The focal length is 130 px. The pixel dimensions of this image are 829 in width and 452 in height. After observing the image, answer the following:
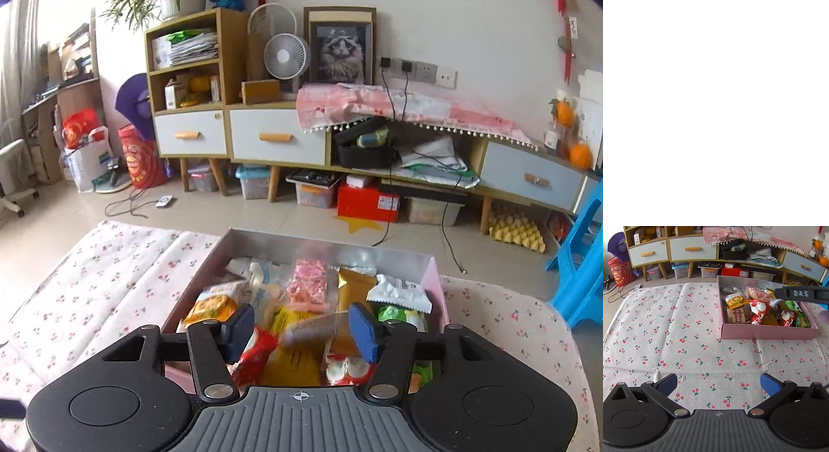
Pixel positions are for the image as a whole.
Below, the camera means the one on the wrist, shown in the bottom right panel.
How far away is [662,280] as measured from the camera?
1.05m

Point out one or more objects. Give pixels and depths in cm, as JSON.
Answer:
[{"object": "green crinkled packet", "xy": [799, 313], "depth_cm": 28.1}]

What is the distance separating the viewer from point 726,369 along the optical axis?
0.23 metres

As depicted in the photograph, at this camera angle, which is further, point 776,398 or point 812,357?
point 812,357

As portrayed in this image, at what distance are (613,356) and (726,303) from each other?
295mm

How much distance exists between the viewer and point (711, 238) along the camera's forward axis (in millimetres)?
738

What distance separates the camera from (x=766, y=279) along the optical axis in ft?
3.44

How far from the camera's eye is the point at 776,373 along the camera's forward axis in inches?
9.13

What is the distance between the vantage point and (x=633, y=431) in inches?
1.46

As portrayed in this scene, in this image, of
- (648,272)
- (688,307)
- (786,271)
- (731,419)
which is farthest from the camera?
(648,272)

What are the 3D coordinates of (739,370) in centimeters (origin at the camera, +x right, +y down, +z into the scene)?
(4.3, 5.8, 23.2)

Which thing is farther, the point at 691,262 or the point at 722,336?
the point at 691,262

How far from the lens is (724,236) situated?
2.378ft

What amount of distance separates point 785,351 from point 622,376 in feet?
1.18

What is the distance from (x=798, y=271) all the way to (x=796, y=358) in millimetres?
1067

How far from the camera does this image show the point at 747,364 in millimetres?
239

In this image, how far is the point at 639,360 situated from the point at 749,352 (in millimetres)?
228

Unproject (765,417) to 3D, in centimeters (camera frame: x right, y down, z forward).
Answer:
(2.5, 4.0, 5.4)
